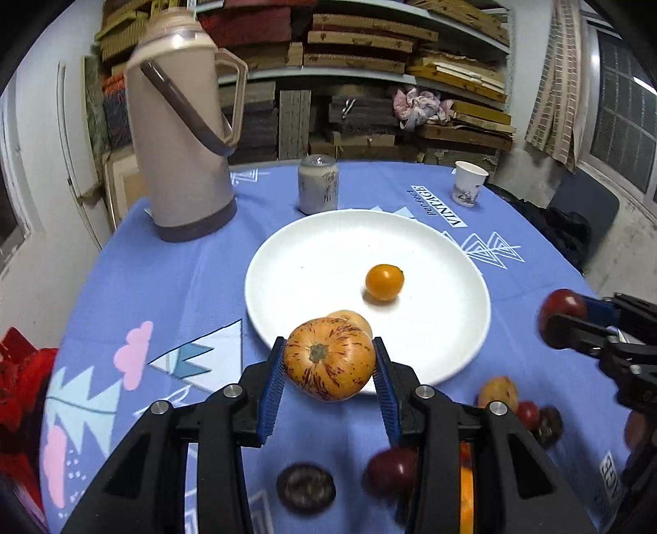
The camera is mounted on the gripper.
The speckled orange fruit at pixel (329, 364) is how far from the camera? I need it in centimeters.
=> Roughly 9 centimeters from the viewpoint.
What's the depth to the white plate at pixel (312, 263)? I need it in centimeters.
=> Approximately 30 centimeters.
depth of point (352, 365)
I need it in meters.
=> Looks like 0.09 meters.
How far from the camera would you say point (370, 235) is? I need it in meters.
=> Its depth is about 0.34 meters.
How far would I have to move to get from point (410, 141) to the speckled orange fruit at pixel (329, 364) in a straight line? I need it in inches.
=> That's roughly 59 inches.
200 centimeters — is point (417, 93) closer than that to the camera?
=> yes
